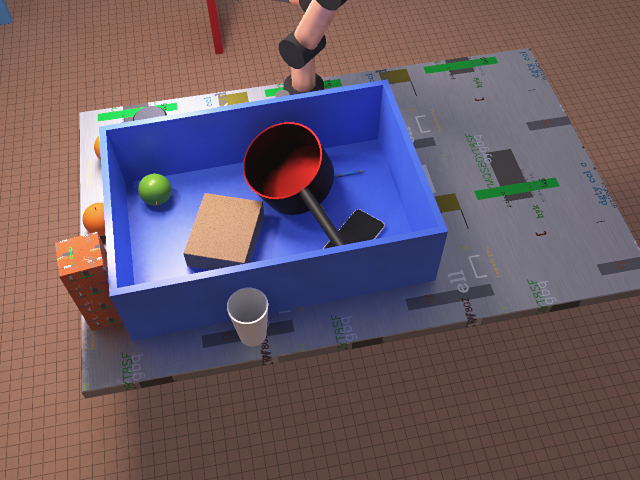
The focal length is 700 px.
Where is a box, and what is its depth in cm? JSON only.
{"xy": [224, 232], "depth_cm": 140.2}
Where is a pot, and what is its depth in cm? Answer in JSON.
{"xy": [289, 170], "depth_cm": 150.9}
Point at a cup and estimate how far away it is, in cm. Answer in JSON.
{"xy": [249, 310], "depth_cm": 131.0}
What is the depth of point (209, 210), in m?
1.43
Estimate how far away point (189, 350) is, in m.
1.31
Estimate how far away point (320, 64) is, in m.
2.64
